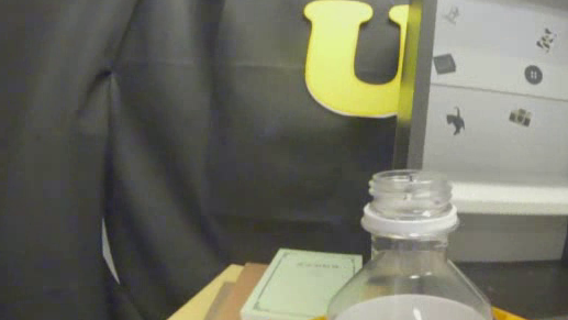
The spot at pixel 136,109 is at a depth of 34.9in.
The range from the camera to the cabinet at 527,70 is 20.6in.
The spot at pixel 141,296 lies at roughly 37.1in from the camera.
